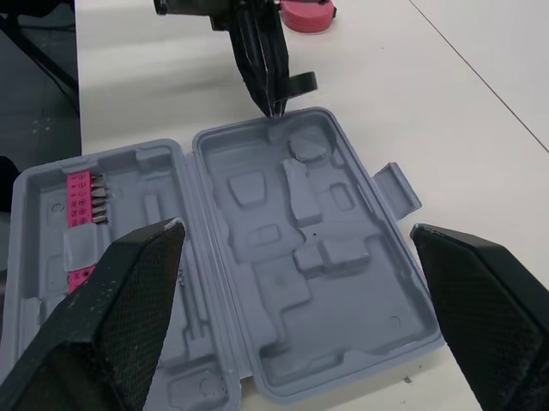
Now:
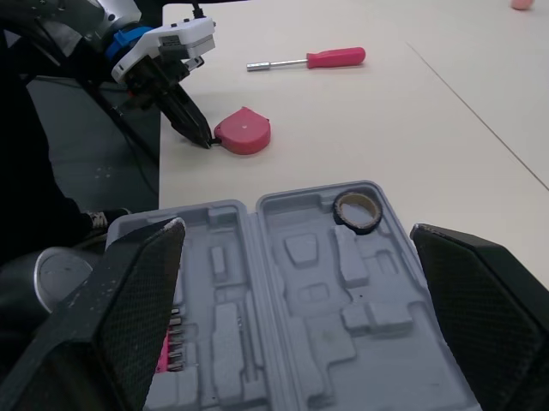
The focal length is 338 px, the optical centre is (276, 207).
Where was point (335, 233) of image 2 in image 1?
[284, 168]
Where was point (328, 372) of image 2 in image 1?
[282, 319]
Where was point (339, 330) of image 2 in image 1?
[291, 273]
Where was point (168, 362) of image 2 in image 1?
hidden
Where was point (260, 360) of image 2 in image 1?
[205, 315]
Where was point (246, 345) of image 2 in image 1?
[189, 300]
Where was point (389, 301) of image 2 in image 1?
[345, 237]
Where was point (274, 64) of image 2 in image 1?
out of view
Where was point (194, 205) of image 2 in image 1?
[118, 149]
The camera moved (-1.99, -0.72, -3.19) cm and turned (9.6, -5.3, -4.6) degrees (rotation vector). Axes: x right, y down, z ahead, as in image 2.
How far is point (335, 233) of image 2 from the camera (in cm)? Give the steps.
In image 1: (284, 168)
Lens distortion: small
With the camera's turn undone = (284, 168) rotated by (-9.6, 5.3, 4.6) degrees = (316, 227)
Disparity in x = 316 - 335 = -19 px
Pixels from centre = 316 - 276 = 40 px
Depth = (focal length × move right - pixels from centre × move ahead) / disparity = (338 × (-1.99) - 40 × (-3.19)) / (-19) = (-672.62 - (-127.6)) / (-19) = -545.02 / (-19) = 28.7 cm
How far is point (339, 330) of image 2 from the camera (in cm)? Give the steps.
In image 1: (291, 273)
Lens distortion: small
With the camera's turn undone = (291, 273) rotated by (-9.6, 5.3, 4.6) degrees = (316, 338)
Disparity in x = 316 - 339 = -23 px
Pixels from centre = 316 - 276 = 40 px
Depth = (focal length × move right - pixels from centre × move ahead) / disparity = (338 × (-1.99) - 40 × (-3.19)) / (-23) = (-672.62 - (-127.6)) / (-23) = -545.02 / (-23) = 23.7 cm
